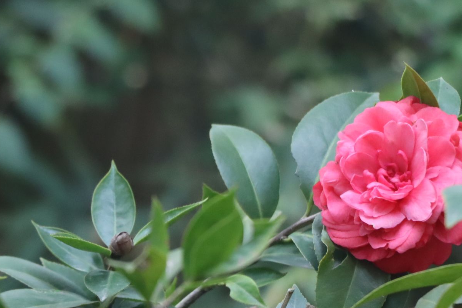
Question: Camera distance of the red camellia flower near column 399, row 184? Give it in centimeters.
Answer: 49.7cm.

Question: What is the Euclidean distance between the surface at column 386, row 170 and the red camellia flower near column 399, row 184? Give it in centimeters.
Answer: 1.3cm.

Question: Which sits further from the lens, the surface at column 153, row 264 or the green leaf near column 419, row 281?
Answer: The green leaf near column 419, row 281.

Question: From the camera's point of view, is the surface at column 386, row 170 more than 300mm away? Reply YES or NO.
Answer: YES.

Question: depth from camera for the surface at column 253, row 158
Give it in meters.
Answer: 0.564m.

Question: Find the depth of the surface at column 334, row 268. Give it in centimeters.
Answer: 50.1cm.

